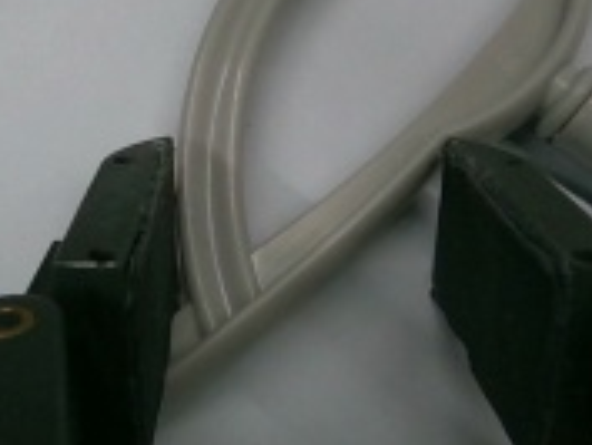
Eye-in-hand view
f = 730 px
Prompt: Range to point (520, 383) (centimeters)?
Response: 7.6 centimeters

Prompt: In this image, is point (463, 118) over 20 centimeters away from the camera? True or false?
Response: false

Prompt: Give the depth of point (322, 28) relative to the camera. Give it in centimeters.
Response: 12.2 centimeters

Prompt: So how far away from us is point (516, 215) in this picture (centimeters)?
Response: 7.6 centimeters

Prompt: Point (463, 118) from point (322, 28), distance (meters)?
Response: 0.037 meters

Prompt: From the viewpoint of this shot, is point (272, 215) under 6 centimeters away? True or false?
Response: false

